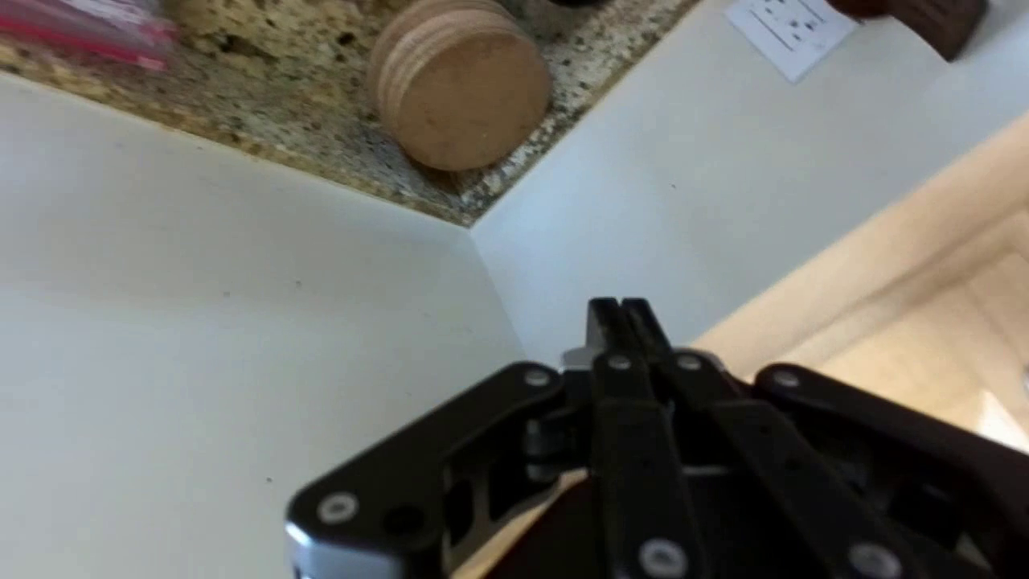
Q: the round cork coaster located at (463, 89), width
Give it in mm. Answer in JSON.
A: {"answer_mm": 172}
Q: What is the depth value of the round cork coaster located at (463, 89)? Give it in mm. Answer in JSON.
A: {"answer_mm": 606}
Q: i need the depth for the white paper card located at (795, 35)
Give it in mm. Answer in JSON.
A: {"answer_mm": 545}
